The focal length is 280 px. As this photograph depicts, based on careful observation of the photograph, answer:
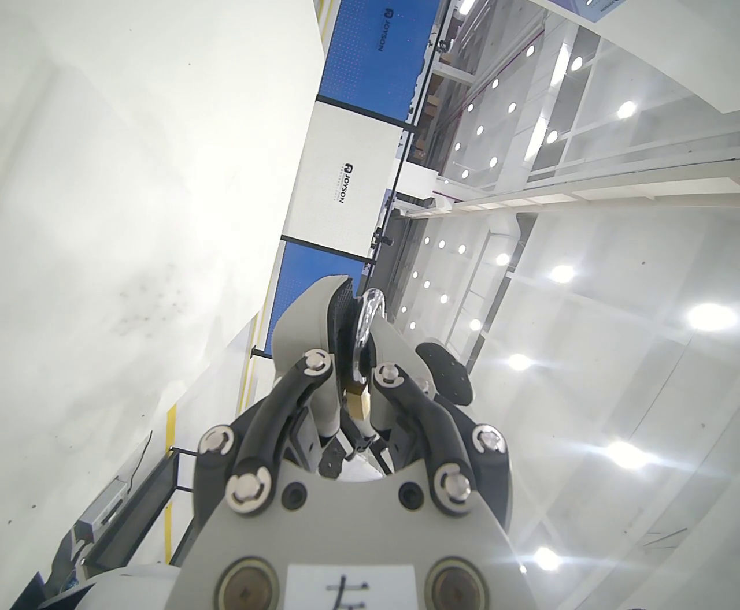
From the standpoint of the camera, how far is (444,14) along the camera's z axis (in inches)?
97.10

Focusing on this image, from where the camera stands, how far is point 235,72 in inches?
10.29

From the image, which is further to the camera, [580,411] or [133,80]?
[580,411]

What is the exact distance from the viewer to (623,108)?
16.717 feet

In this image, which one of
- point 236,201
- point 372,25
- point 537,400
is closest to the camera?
point 236,201

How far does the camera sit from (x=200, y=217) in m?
0.288

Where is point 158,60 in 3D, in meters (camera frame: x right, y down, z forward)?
(-0.135, -0.164, 0.168)

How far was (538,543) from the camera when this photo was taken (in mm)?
6165

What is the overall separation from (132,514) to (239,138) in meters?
2.249

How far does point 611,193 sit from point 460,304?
4.818 m

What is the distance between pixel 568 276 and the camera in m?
6.664

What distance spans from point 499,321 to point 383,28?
24.531 feet

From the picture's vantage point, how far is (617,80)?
5.214 metres

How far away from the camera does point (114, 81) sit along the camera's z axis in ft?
0.471

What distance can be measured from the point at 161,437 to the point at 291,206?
8.249ft

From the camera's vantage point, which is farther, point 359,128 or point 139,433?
point 359,128

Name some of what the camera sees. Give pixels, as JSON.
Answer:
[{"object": "silver shackle", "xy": [366, 313]}]

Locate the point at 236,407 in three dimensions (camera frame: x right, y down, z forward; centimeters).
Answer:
(-169.4, 138.5, 373.5)
